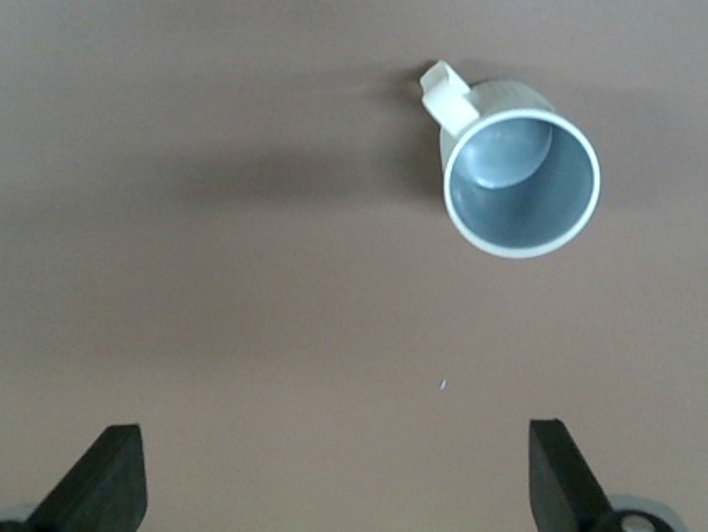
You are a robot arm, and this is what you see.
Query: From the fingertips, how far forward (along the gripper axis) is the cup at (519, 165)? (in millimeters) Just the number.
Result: 284
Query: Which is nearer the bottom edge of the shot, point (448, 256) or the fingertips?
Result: the fingertips
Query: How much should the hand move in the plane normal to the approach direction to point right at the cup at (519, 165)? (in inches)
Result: 4.2 right / 1.8 up
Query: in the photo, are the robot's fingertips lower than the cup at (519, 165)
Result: yes
